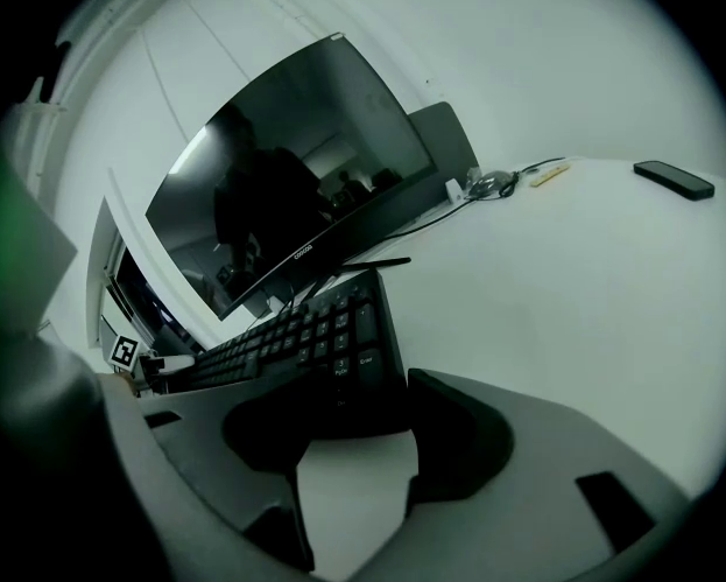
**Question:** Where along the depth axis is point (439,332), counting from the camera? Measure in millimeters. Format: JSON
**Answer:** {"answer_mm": 155}

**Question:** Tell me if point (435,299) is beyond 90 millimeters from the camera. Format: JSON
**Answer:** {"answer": true}

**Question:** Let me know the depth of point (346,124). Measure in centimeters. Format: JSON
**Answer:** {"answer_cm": 24.0}

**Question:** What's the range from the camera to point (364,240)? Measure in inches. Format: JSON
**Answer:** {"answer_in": 17.6}

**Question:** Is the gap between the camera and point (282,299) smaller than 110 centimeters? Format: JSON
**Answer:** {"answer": true}

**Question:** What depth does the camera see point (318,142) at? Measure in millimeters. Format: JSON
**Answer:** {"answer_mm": 252}

